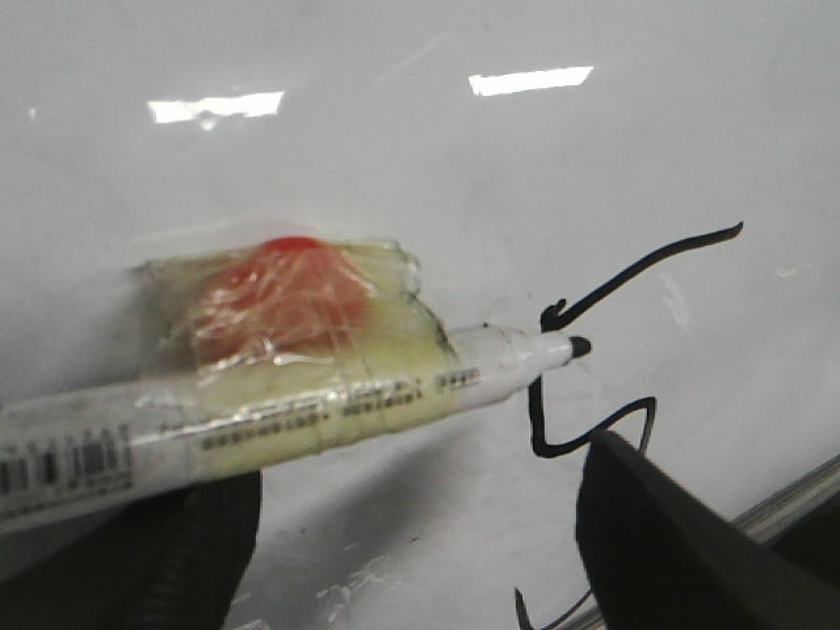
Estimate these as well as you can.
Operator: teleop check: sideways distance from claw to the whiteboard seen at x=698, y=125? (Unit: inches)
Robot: right by 2.7
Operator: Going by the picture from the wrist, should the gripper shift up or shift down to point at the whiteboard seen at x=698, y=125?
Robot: up
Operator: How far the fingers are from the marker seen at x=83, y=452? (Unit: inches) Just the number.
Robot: 2.2
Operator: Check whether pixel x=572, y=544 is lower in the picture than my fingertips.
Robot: yes
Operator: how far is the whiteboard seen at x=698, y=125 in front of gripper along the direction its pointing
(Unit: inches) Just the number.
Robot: 2.5
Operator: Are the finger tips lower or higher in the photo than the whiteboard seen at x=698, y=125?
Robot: lower
